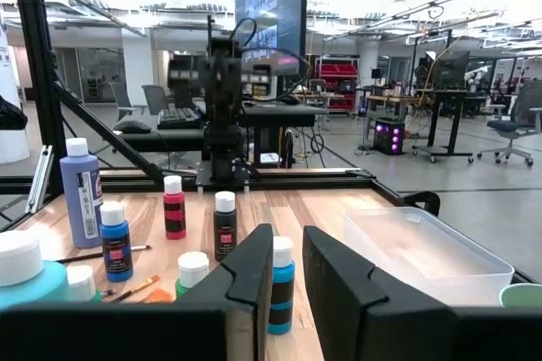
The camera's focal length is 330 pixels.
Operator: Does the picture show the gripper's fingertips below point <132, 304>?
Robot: No.
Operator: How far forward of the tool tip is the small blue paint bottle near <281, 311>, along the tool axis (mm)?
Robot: 167 millimeters.
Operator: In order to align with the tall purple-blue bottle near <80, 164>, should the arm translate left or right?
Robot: Left.
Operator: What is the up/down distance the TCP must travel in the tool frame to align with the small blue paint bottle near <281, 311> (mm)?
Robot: Down by 183 millimeters.
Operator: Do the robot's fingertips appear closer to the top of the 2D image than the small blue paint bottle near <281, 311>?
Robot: Yes.
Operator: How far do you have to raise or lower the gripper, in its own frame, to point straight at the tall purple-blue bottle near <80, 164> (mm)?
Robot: Down by 85 millimeters.
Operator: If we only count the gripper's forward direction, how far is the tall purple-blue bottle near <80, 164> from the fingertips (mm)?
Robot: 350 millimeters.
